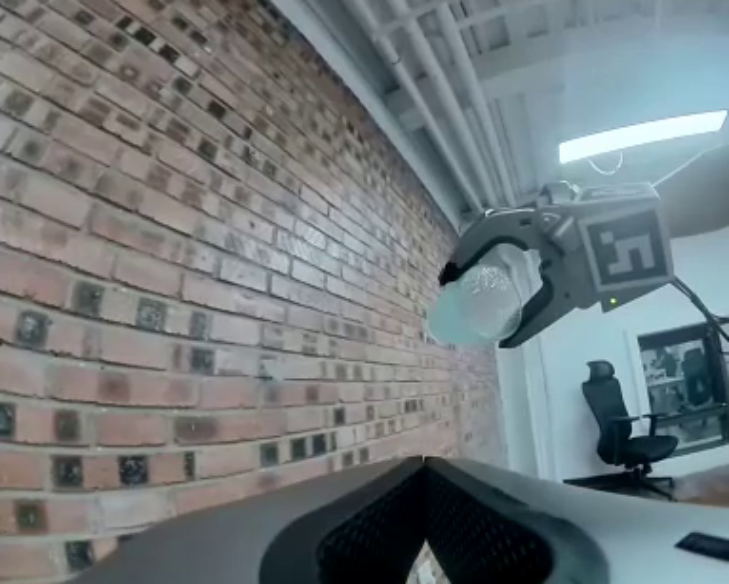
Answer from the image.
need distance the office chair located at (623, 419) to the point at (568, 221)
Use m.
2.43
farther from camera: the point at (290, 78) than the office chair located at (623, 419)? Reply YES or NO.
NO
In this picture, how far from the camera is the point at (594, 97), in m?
1.47
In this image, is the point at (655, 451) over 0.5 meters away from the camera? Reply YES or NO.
YES
